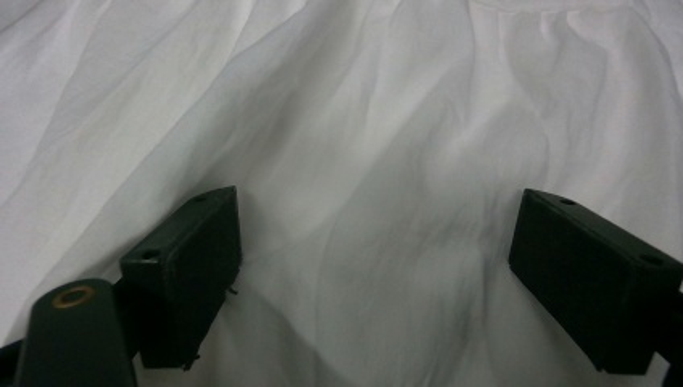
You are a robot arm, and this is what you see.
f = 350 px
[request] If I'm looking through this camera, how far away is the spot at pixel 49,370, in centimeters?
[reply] 4.8 cm
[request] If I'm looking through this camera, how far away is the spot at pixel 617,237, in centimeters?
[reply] 7.4 cm
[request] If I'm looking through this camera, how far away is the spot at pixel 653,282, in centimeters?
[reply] 6.5 cm
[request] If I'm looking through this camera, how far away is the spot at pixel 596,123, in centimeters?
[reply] 14.4 cm
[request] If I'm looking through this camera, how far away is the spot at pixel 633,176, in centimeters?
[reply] 12.8 cm
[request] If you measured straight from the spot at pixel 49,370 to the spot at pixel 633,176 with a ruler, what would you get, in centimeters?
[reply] 17.1 cm
